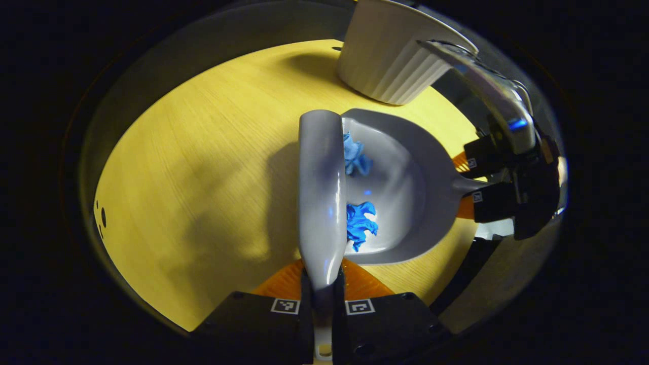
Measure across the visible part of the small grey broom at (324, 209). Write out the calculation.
Physical span ≈ 3.1 cm
Edges: (298, 210), (345, 209)
Span in the image = sqrt((345 - 298)^2 + (210 - 209)^2) = 47 px
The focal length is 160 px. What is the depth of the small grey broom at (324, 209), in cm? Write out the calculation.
Depth = focal length * physical span / span in the image = 160 * 3.1 / 47 = 10.6 cm
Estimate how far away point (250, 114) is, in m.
0.21
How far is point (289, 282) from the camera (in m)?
0.09
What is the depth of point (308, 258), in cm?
9.7
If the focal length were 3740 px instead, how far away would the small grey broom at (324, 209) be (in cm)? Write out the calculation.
Depth = focal length * physical span / span in the image = 3740 * 3.1 / 47 = 246.7 cm
